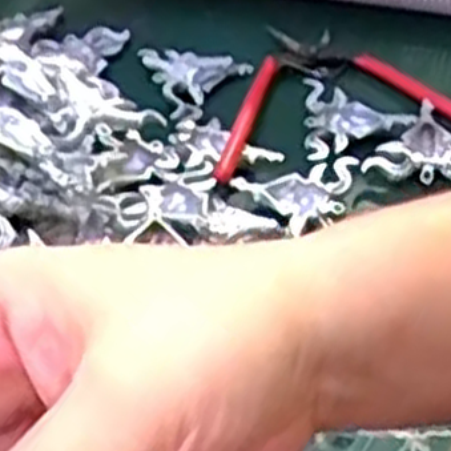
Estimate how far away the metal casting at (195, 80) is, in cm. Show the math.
Edge pixels: (137, 56), (254, 68)
Actual size ≈ 6.1 cm
Apparent size = √((254 − 137)² + (68 − 56)²) = 118 px
Focal length ≈ 1010 px
Distance from the camera = focal length × actual size / apparent size = 1010 × 6.1 / 118 = 52.2 cm
